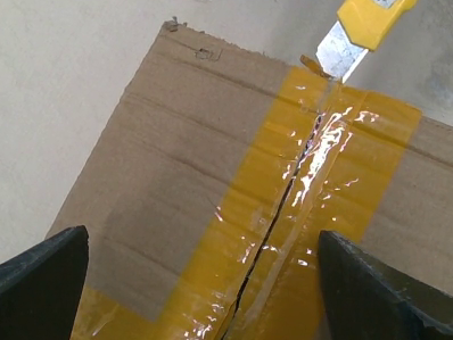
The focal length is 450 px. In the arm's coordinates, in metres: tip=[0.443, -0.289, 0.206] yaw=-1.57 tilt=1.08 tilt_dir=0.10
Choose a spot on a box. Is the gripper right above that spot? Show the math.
Box: pixel (232, 154)
Spot straight below the gripper: (207, 241)
Offset right in the picture ~ 0.010 m
Offset up in the picture ~ 0.032 m
Picture right, in the arm's axes = (cos(yaw), sin(yaw)) = (cos(-1.57), sin(-1.57)) = (0.001, -1.000)
Picture up, in the arm's axes = (-sin(yaw), cos(yaw)) = (1.000, 0.001)
Move = offset right * picture right + offset up * picture up = 0.010 * (0.001, -1.000) + 0.032 * (1.000, 0.001) = (0.032, -0.010) m
New position = tip + move = (0.443, -0.289) + (0.032, -0.010) = (0.475, -0.299) m
Distance to move = sqrt(0.032**2 + (-0.010)**2) = 0.034 m
Lined up (within 0.02 m)? 0.034 >= 0.02, so no
